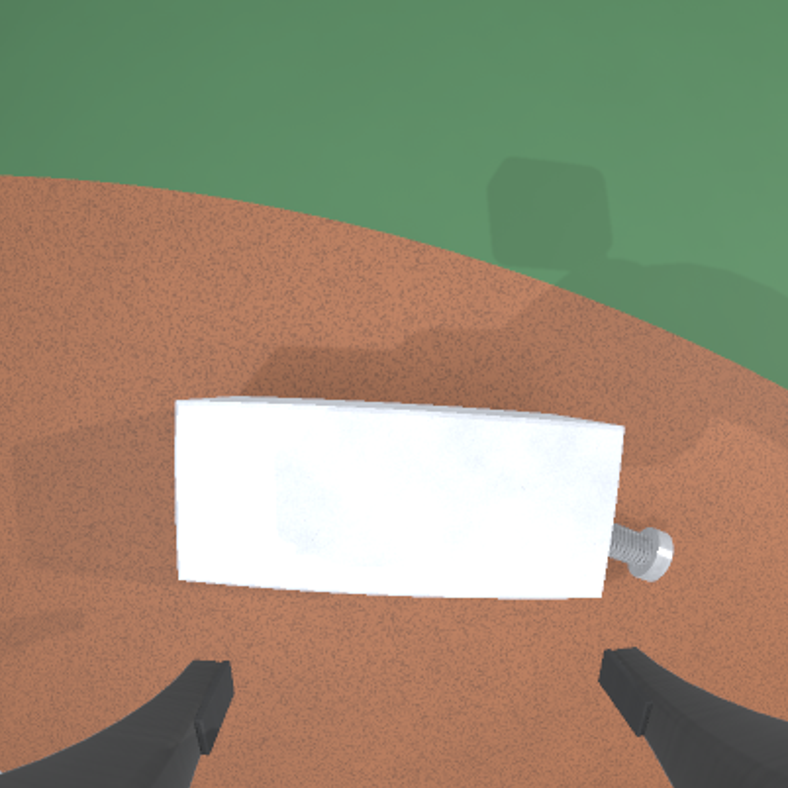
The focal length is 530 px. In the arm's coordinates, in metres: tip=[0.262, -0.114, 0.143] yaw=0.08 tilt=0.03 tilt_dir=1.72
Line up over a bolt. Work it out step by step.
Bolt: at (641, 551)
Where the gripper would land: (406, 585)
Offset right in the picture ~ 0.113 m
Offset up in the picture ~ -0.013 m, ignoring height (the point only appears above the landing spot because of the viewpoint)
Picture right, in the arm's axes = (cos(yaw), sin(yaw)) = (cos(0.08), sin(0.08)) = (0.997, 0.080)
Picture up, in the arm's axes = (-sin(yaw), cos(yaw)) = (-0.080, 0.997)
Move = offset right * picture right + offset up * picture up = 0.113 * (0.997, 0.080) + (-0.013) * (-0.080, 0.997) = (0.114, -0.004) m
Target = tip + move = (0.262, -0.114) + (0.114, -0.004) = (0.376, -0.118) m
Length of the move = sqrt(0.114**2 + (-0.004)**2) = 0.114 m
Lined up to begin with (within 0.02 m)? 0.114 >= 0.02, so no
